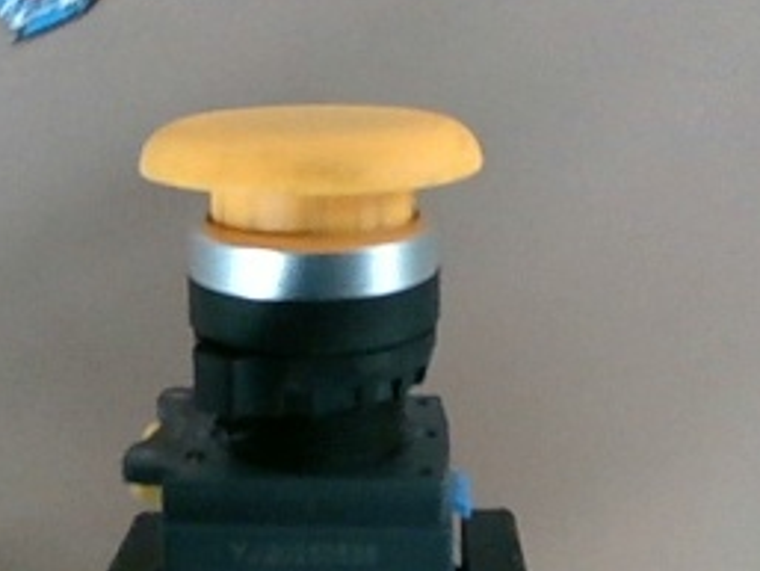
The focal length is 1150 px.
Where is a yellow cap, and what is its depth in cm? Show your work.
Pixel: (288, 170)
Edges: (140, 170), (477, 170)
Span in the image = 477 - 140 = 337 px
Actual span ~ 3.9 cm
Distance = focal length * actual span / span in the image = 1150 * 3.9 / 337 = 13.3 cm
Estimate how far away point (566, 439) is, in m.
0.529
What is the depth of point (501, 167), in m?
0.489
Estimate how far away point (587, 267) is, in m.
0.503
